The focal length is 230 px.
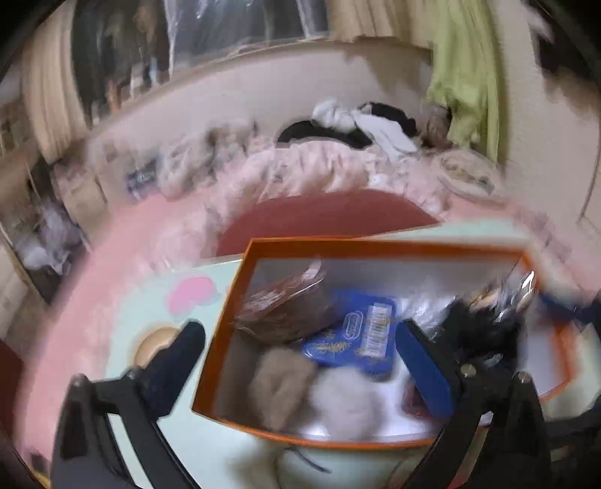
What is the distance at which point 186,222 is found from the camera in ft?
1.67

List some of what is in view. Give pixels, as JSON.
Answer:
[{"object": "orange-rimmed box", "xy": [225, 312]}, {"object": "blue packet", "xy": [353, 335]}]

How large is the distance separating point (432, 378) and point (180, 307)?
0.806 ft

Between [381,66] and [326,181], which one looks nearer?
[326,181]

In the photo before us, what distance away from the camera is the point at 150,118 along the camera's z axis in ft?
3.15

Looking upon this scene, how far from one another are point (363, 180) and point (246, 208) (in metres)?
0.29

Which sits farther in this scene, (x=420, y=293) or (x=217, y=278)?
(x=217, y=278)

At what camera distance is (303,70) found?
2.956 ft

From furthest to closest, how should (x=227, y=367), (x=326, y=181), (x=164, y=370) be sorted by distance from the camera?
(x=326, y=181) > (x=227, y=367) > (x=164, y=370)

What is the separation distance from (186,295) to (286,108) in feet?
3.63

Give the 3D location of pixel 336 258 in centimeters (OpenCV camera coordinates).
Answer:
(2.8, 0.4, 17.9)

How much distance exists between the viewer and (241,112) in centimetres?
101.0

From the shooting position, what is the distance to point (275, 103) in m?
1.00

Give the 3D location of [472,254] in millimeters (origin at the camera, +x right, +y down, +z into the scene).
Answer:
(137, 0, 147)

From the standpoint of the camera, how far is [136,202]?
3.396ft

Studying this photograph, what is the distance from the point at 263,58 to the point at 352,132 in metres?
0.63

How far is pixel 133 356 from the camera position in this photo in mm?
183

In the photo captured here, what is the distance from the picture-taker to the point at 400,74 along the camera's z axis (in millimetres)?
886
